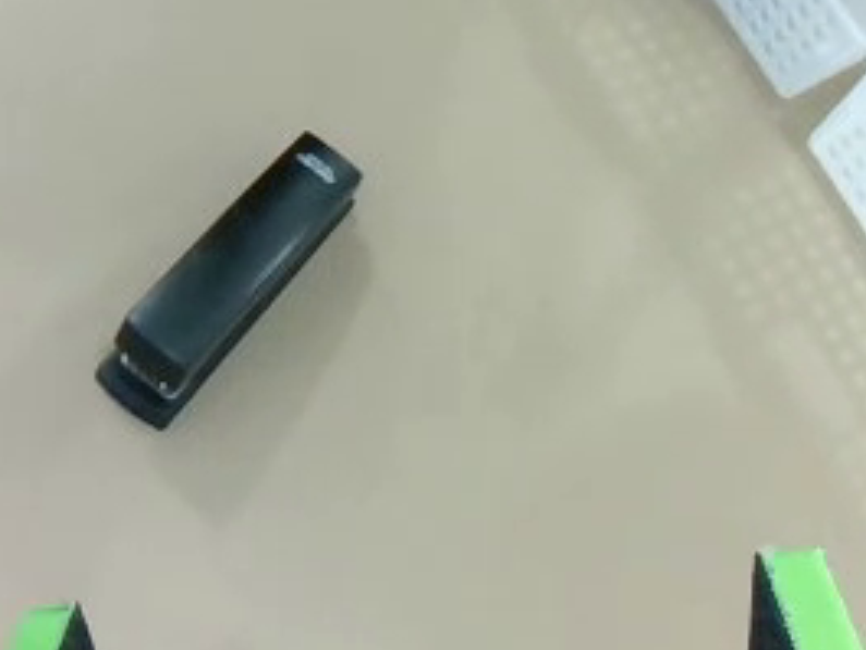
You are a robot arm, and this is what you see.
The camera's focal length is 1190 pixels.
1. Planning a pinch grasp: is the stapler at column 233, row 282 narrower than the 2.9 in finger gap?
yes
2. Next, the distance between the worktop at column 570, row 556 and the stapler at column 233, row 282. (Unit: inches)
Roughly 6.7 in in a straight line.
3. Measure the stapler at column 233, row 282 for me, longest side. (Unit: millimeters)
Around 120 mm, longest side.
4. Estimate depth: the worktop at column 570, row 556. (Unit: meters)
That's 0.439 m.
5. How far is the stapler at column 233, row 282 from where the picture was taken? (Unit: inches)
Estimated at 15.5 in.
